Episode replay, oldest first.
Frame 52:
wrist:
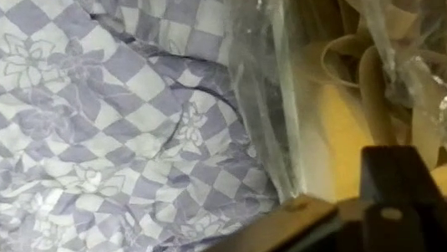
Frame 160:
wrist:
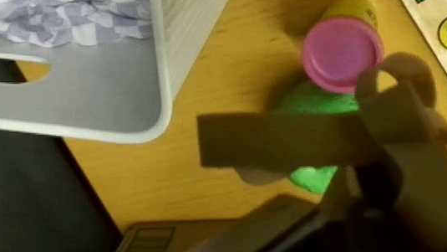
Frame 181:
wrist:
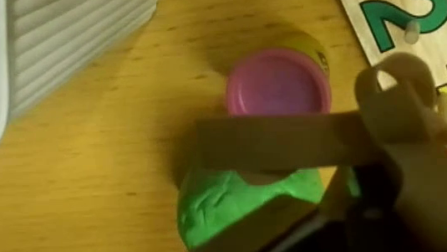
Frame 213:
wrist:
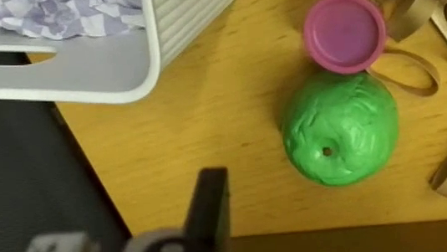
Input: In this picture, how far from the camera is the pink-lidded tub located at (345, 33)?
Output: 37.2 centimetres
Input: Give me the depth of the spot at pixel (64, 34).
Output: 40.8 centimetres
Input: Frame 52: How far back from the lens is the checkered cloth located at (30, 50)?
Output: 30.4 centimetres
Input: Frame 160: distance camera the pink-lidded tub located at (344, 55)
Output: 37.6 centimetres
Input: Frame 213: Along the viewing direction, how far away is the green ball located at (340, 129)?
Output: 38.2 centimetres
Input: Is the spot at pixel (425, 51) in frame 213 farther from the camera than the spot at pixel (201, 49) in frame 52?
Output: yes
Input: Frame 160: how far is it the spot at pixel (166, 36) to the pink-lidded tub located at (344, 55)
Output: 13.4 centimetres
